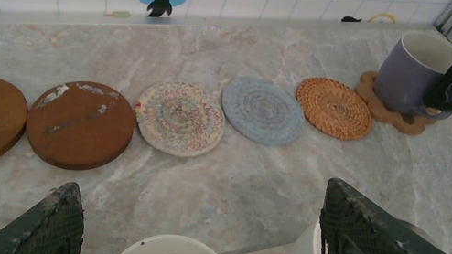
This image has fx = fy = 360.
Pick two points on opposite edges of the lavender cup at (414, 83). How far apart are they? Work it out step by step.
Actual size ≈ 11.7 cm
Opposite edges: (410, 113), (423, 32)
Size in the image = √((423 - 410)² + (113 - 32)²) = 82 px
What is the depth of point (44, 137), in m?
0.35
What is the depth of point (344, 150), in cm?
44.1
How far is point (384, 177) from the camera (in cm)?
42.2
